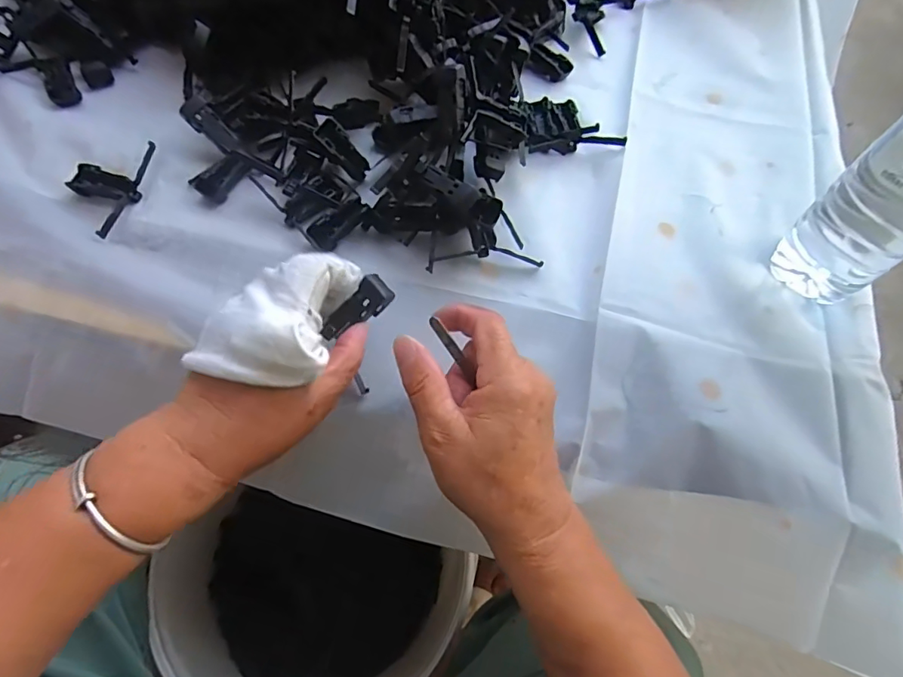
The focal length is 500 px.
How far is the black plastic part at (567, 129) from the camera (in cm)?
42.2
